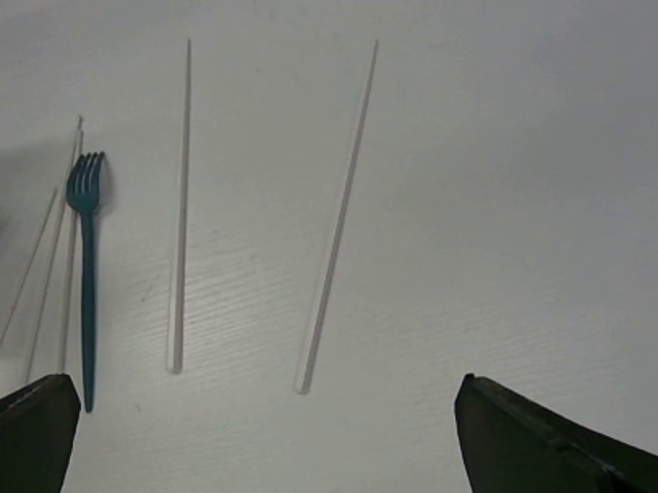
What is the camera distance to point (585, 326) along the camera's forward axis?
1.191 feet

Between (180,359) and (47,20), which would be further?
(47,20)

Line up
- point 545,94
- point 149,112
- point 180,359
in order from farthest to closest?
point 149,112 → point 545,94 → point 180,359

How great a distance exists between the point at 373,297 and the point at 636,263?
0.476 ft

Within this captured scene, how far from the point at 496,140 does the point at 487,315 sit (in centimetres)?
10.8

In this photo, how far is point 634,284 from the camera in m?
0.37

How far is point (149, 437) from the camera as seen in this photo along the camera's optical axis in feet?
1.21

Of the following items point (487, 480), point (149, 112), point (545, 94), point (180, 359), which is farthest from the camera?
point (149, 112)

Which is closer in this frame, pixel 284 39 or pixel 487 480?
pixel 487 480

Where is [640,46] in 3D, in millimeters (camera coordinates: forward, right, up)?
(410, 185, 118)

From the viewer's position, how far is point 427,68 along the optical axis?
1.384ft

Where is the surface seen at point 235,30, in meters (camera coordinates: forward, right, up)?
(0.447, -0.065, 0.148)

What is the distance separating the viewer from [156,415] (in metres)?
0.37

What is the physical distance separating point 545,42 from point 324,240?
0.600ft

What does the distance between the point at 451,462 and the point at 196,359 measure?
159mm

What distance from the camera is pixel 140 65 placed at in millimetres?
448

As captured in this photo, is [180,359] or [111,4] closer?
[180,359]

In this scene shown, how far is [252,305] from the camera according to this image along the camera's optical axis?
38.7cm

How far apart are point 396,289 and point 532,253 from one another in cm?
7.9

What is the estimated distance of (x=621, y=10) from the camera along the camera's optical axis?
1.375 feet

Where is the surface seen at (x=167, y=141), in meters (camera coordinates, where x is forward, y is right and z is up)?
(0.427, -0.109, 0.070)

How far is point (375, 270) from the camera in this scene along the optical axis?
38.6 cm

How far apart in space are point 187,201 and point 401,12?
18.7 cm
